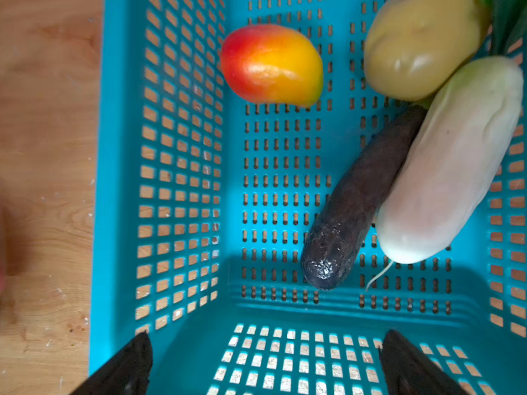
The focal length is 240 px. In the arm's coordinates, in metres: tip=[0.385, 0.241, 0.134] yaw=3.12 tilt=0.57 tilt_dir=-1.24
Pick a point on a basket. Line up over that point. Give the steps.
Basket: pixel (120, 148)
Spot straight below the gripper: (294, 278)
Offset right in the image ≈ -0.078 m
Offset up in the image ≈ 0.080 m
Image right, in the arm's axes = (cos(yaw), sin(yaw)) = (cos(3.12), sin(3.12)) = (-1.000, 0.022)
Image up, in the arm's axes = (-sin(yaw), cos(yaw)) = (-0.022, -1.000)
Move = offset right × image right + offset up × image up = -0.078 × (-1.000, 0.022) + 0.080 × (-0.022, -1.000) = (0.076, -0.082) m
Target = tip + move = (0.385, 0.241) + (0.076, -0.082) = (0.461, 0.159) m
Length of the move = √(0.076² + (-0.082)²) = 0.112 m
Lined up already (within 0.02 m)? 0.112 ≥ 0.02, so no
